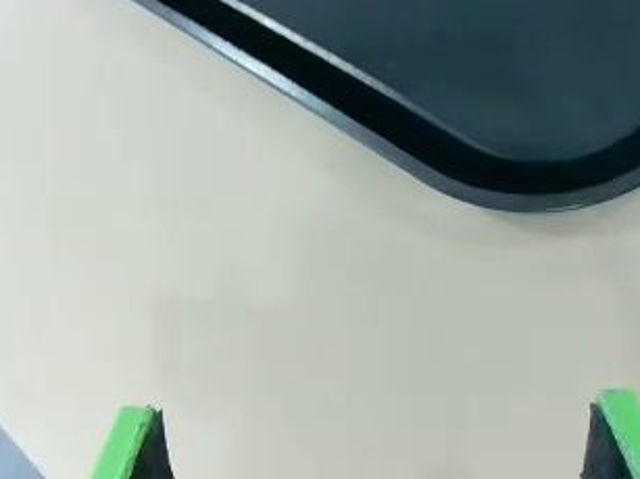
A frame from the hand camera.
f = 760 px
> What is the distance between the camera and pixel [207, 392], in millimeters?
About 251 millimeters
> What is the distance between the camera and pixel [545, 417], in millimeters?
About 199 millimeters
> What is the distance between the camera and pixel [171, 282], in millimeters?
About 258 millimeters
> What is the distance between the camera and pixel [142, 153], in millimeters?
About 266 millimeters
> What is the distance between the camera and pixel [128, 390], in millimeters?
About 268 millimeters
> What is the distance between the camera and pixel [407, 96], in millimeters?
About 216 millimeters
